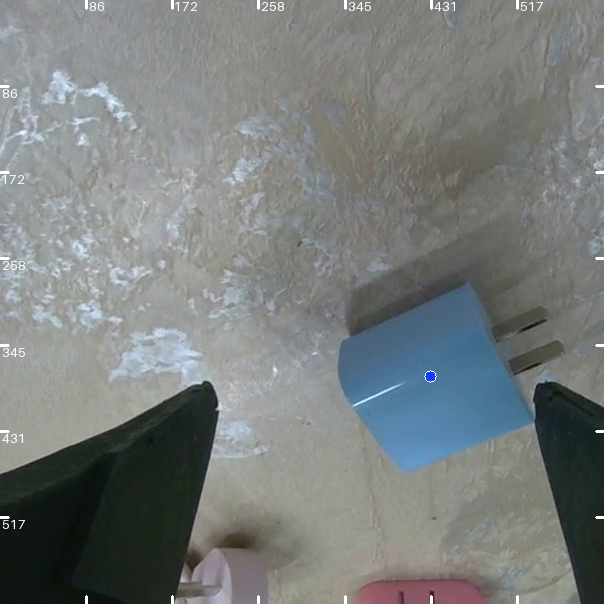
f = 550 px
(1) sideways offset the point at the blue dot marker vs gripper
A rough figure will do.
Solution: 14 mm right.
